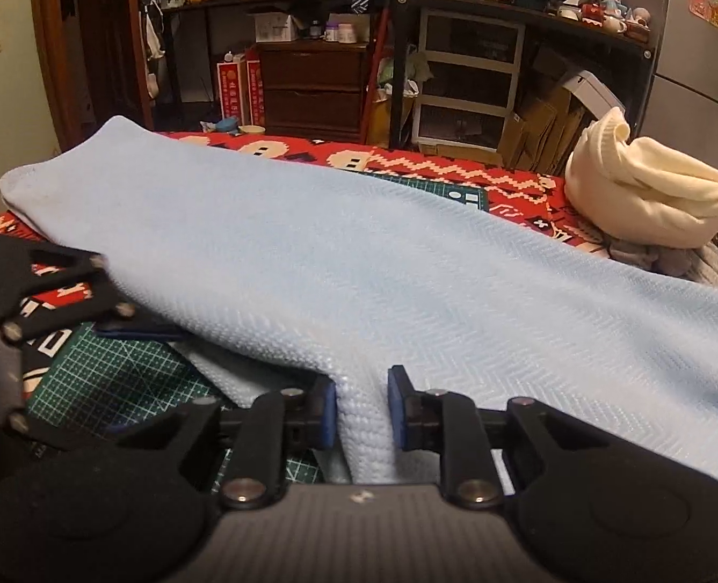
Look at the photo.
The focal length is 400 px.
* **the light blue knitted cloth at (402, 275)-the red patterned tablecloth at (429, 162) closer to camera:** The light blue knitted cloth
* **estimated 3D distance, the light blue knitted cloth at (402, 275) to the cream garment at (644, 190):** 237 mm
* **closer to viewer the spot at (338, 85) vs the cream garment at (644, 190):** The cream garment at (644, 190)
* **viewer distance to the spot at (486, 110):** 1630 mm
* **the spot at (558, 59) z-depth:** 1288 mm
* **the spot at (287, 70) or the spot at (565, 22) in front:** The spot at (565, 22)
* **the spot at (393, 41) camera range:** 1297 mm
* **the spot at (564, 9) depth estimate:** 1054 mm
